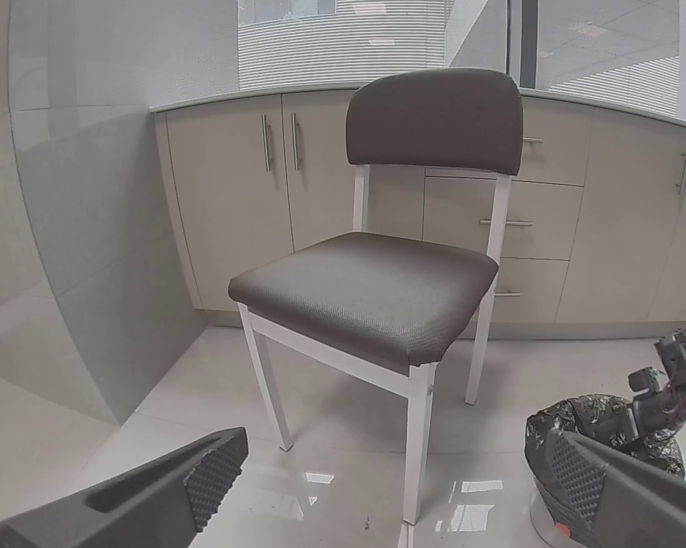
Operator: What's the distance from my viewpoint to pixel (489,252) in centimetres? Just the number.
Robot: 61.0
Operator: Quick check: how far is pixel (408,466) from pixel (383,227) in centimetres? Just the number.
Robot: 61.4
Operator: Which is nearer to the camera, would you say: pixel (408,466) or pixel (383,227)?
Robot: pixel (408,466)
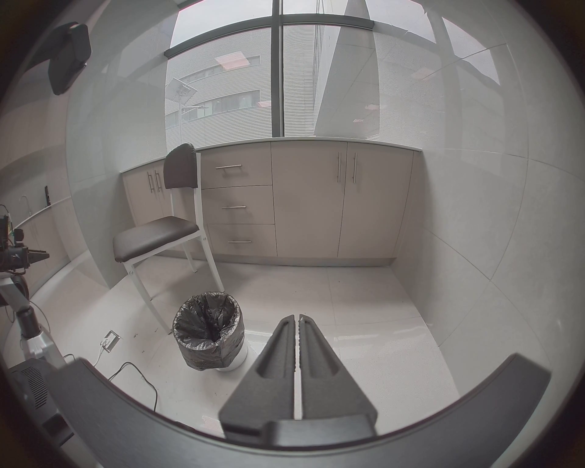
Operator: What's the distance from my viewpoint to pixel (340,299) in centimetres? Just the number.
Robot: 80.4
Operator: Quick check: how far is pixel (378,179) from pixel (314,288) in centimetres? Just the number.
Robot: 70.0
